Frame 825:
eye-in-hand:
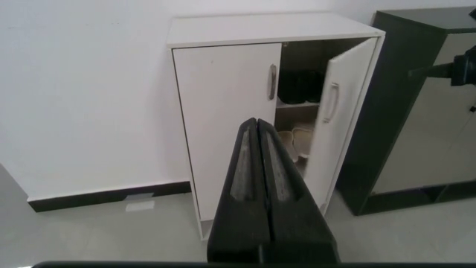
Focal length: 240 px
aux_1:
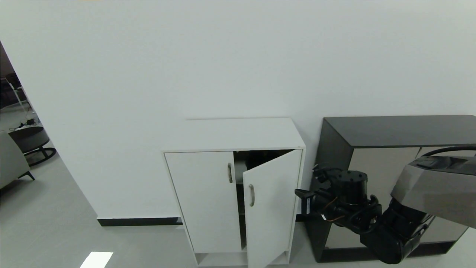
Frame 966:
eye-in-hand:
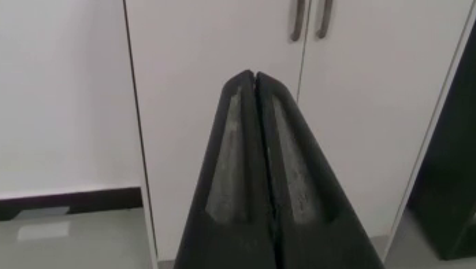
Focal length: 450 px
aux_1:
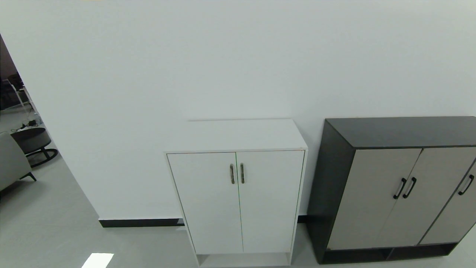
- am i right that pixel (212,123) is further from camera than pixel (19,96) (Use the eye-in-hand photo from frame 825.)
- No.
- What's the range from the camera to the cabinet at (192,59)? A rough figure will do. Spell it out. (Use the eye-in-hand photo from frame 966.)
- Sixty centimetres.
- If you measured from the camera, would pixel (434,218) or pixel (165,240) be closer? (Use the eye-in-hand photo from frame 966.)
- Pixel (165,240).
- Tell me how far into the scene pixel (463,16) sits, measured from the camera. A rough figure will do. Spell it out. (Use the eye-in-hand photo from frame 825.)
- Seventy centimetres.
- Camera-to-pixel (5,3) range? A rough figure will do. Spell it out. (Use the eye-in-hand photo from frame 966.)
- Seventy-five centimetres.
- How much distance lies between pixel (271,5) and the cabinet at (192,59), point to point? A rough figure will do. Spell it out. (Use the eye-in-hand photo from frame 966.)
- Thirteen centimetres.
